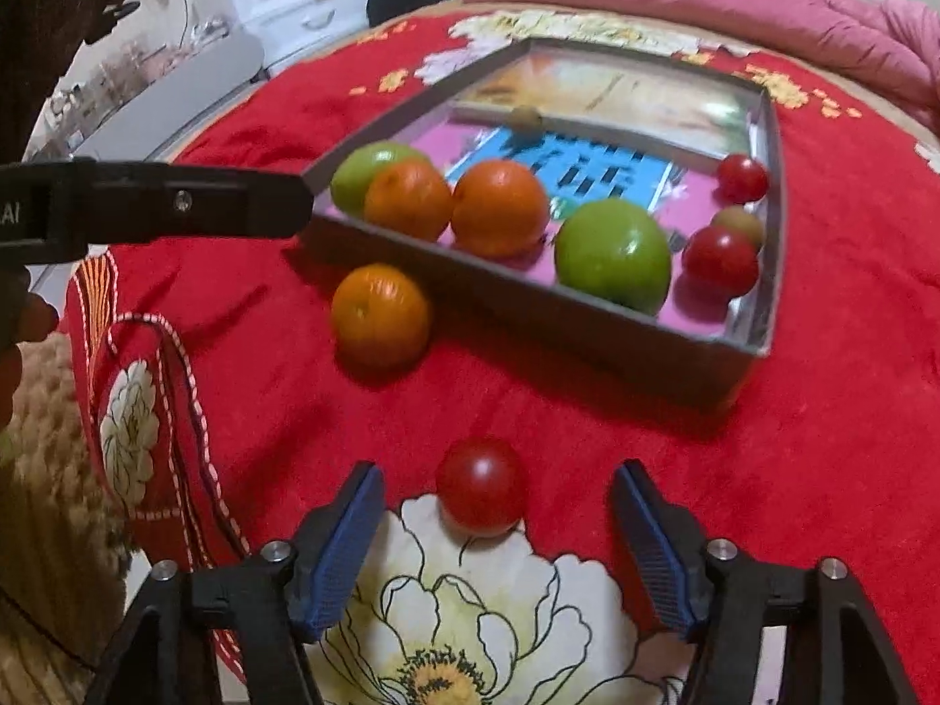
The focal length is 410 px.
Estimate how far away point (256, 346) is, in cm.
17.4
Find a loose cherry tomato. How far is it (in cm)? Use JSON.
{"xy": [481, 486], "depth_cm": 11.6}
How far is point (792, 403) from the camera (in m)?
0.125
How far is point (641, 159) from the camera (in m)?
0.213
